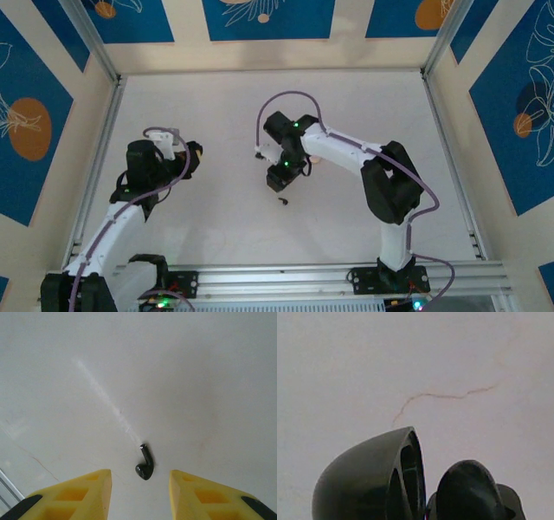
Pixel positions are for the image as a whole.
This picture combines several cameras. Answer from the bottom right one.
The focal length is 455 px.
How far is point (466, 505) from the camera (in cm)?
8.7
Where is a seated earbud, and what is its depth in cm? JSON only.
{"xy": [475, 491], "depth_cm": 8.8}
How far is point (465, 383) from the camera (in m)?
0.33
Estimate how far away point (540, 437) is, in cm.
33.5
